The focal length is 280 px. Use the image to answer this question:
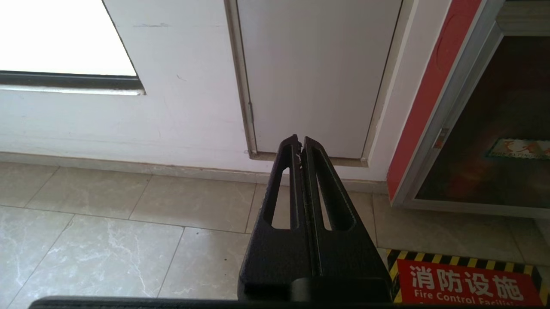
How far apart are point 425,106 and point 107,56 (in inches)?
48.12

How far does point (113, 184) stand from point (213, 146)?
651 millimetres

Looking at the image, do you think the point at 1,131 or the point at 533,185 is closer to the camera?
the point at 533,185

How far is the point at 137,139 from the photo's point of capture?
1.385 metres

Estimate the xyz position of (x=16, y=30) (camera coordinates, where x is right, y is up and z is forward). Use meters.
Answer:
(-1.026, 0.498, 1.104)

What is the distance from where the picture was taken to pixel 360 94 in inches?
42.31

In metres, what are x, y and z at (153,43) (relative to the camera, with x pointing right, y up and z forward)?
(-0.437, 0.404, 0.992)

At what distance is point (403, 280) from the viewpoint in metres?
1.131

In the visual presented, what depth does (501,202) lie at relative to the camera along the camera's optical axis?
42.82 inches

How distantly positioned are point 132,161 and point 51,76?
1.717ft

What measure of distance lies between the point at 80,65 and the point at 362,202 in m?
1.421

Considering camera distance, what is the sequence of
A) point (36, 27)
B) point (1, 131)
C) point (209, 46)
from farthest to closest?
point (1, 131) > point (36, 27) > point (209, 46)

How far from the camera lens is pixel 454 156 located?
3.128 feet

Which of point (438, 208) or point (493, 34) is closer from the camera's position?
point (493, 34)

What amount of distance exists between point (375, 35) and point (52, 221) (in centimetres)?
169.1

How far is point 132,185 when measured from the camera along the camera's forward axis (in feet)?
4.963

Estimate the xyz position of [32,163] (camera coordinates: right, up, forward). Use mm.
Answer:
(-1454, -45, 1654)

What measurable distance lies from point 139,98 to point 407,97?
1074mm

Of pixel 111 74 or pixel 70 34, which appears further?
pixel 111 74

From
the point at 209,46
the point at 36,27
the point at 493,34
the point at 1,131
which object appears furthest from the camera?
the point at 1,131

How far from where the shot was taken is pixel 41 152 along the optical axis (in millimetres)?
1577

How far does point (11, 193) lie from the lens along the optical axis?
1.525 metres

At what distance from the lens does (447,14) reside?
2.627ft
